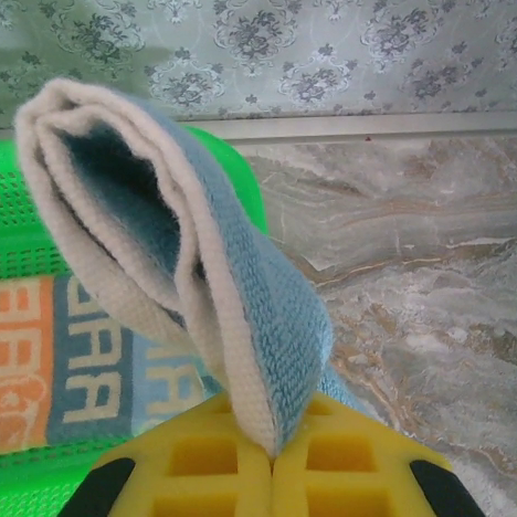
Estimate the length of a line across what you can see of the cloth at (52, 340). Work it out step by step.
Real size ~ 12.4 cm
Edge pixels: (46, 277), (62, 442)
Size in the image = sqrt((62 - 46)**2 + (442 - 277)**2) = 166 px
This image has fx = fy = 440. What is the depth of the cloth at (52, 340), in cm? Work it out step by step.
Distance from the camera = focal length * real size / size in the image = 440 * 12.4 / 166 = 32.9 cm
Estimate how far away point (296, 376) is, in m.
0.07
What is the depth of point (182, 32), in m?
0.32
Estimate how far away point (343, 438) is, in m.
0.07
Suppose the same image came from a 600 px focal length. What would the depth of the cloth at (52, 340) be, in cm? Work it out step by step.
Distance from the camera = focal length * real size / size in the image = 600 * 12.4 / 166 = 44.8 cm
